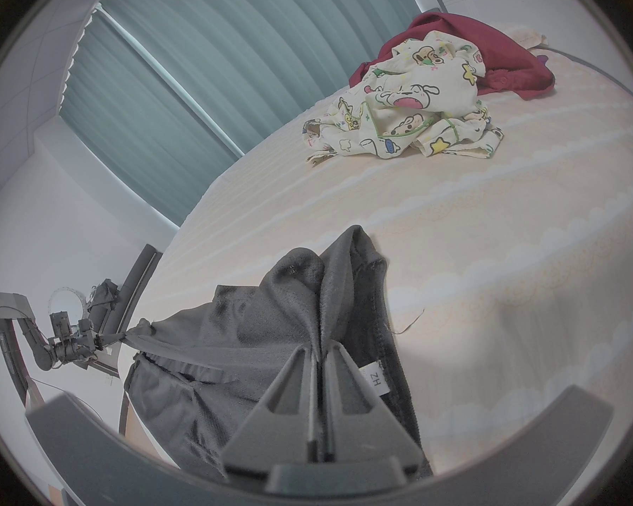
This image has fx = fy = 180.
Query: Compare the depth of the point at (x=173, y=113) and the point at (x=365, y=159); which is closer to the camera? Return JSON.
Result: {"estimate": "point at (x=365, y=159)"}
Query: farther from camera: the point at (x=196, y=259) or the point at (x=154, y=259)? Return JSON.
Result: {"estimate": "point at (x=154, y=259)"}
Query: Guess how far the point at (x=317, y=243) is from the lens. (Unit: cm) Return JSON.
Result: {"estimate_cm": 18.7}
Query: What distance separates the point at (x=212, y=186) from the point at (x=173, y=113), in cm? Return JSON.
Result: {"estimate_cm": 84.3}
